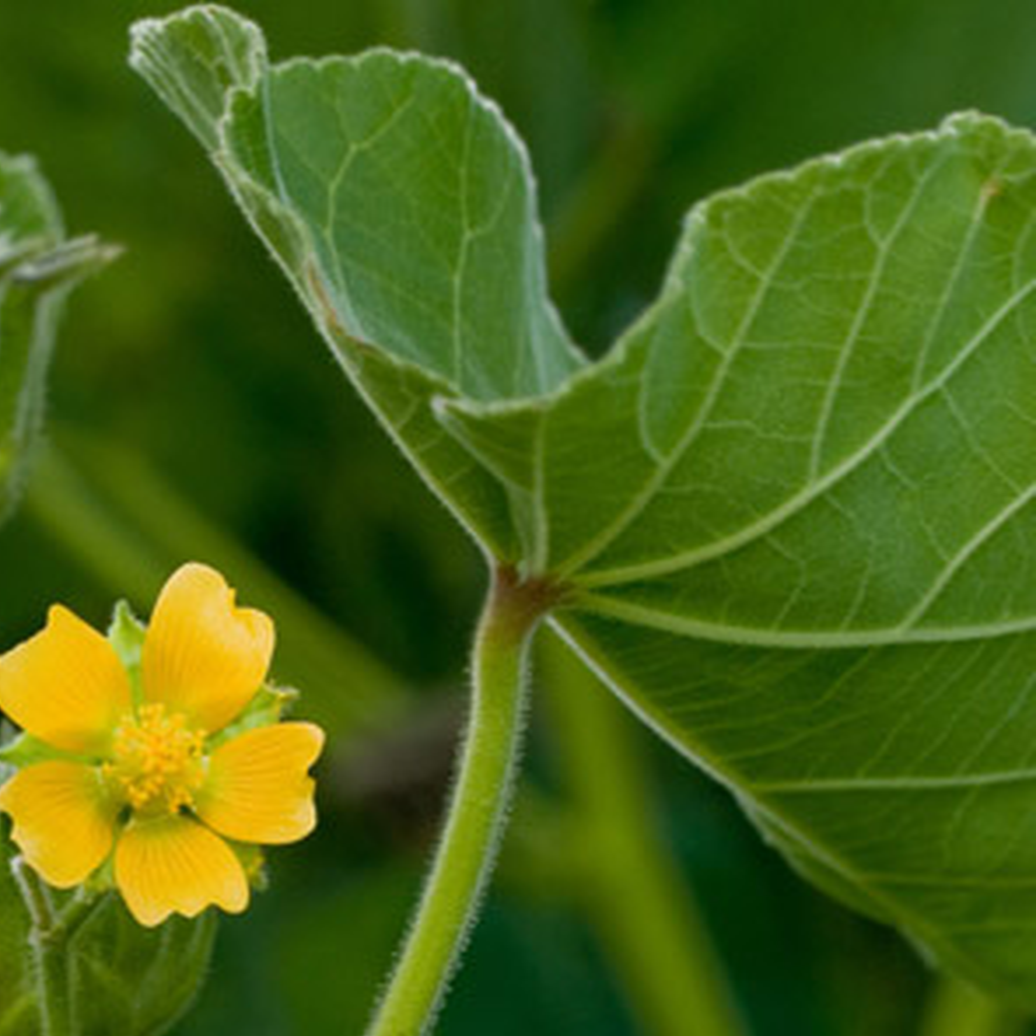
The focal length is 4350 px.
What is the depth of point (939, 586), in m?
0.231
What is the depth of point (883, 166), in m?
0.221
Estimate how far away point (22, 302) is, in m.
0.202
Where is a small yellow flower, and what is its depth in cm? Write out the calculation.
Location: (155, 754)
Endpoints: (162, 589), (176, 911)
Size in the image = √((176 - 162)² + (911 - 589)²) = 322 px
True size ≈ 1.5 cm
Distance = focal length × true size / size in the image = 4350 × 1.5 / 322 = 20.3 cm
